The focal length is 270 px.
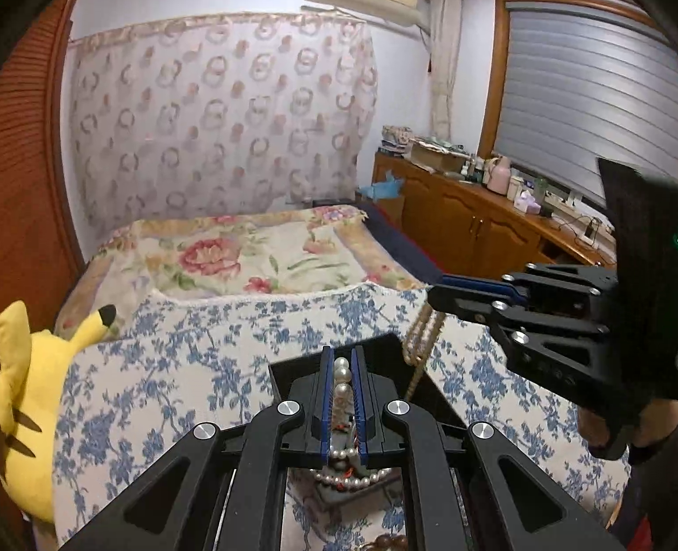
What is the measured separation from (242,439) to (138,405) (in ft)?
0.797

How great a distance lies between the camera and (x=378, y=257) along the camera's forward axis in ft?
3.558

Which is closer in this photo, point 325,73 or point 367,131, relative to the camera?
point 325,73

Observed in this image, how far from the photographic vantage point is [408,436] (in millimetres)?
65

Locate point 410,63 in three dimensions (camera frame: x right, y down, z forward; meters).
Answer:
(0.602, -1.832, 1.758)

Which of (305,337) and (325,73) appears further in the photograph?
(325,73)

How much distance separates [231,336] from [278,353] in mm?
65

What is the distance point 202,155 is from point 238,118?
35.8cm

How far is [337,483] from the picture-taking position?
0.549 ft

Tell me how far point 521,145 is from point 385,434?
203.8 centimetres

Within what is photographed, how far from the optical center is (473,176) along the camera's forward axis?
1.627m

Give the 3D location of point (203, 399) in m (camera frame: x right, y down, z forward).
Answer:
(-0.139, 0.125, 0.233)

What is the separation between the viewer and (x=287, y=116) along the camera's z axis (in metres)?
1.711

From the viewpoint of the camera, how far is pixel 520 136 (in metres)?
1.383

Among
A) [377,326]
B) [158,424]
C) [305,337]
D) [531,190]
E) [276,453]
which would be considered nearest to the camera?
[276,453]

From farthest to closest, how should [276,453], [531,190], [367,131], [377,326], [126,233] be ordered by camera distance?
[367,131]
[531,190]
[126,233]
[377,326]
[276,453]

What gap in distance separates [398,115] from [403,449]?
2472 millimetres

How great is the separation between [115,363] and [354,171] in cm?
216.5

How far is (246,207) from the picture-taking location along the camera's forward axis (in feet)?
6.466

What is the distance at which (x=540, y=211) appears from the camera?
122.3 centimetres

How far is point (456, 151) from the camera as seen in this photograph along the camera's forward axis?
1.580m

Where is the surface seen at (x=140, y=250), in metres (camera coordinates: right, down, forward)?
(-0.824, -0.113, 0.911)

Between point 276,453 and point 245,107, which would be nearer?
point 276,453
